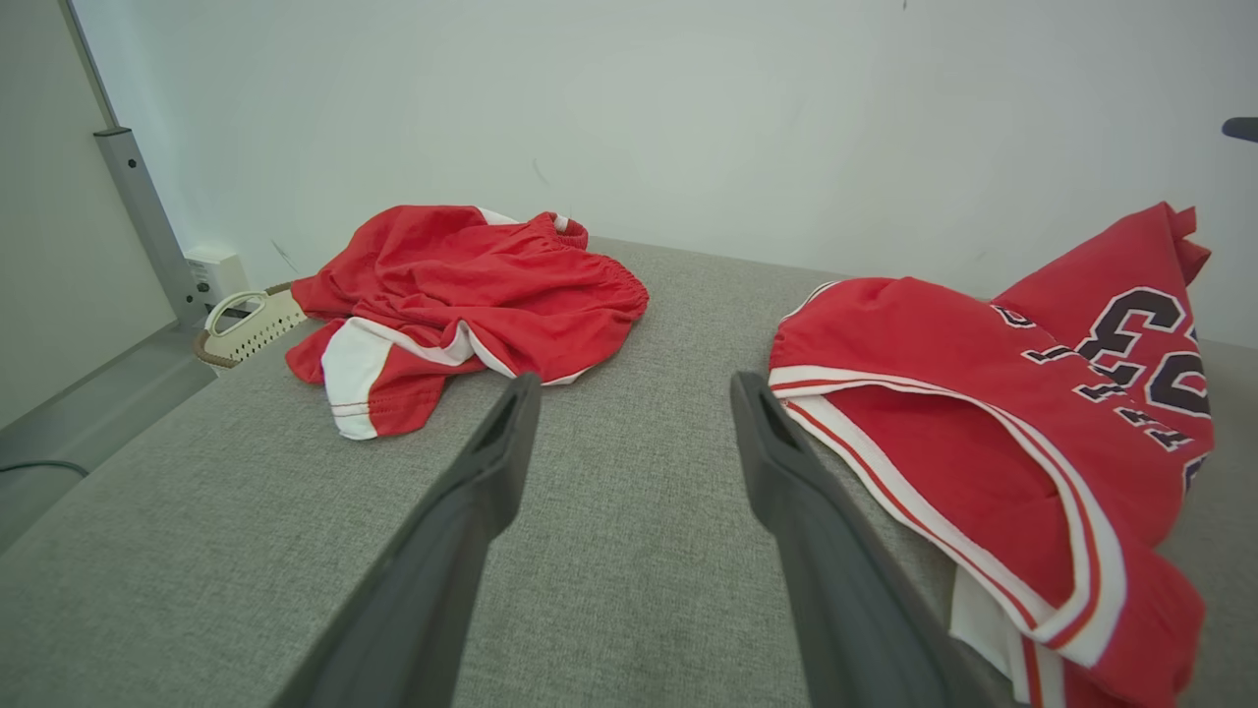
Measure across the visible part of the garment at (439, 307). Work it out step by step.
True size ≈ 19.2 cm
Endpoints: (287, 354), (607, 257)
Size in the image = sqrt((607 - 287)^2 + (354 - 257)^2) = 334 px
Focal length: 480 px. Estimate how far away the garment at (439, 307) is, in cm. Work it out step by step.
Depth = focal length * true size / size in the image = 480 * 19.2 / 334 = 27.6 cm
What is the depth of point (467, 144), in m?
0.604
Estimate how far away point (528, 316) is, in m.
0.260
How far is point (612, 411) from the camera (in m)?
0.242
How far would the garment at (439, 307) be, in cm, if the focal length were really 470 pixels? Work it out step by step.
Depth = focal length * true size / size in the image = 470 * 19.2 / 334 = 27.0 cm
